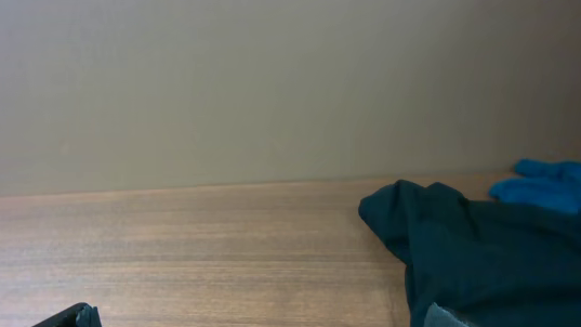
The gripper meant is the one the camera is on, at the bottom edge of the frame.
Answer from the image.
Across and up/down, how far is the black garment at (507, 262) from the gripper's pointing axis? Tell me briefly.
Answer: Move 0.235 m right and 0.130 m down.
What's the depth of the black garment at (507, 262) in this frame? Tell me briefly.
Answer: Its depth is about 0.336 m.
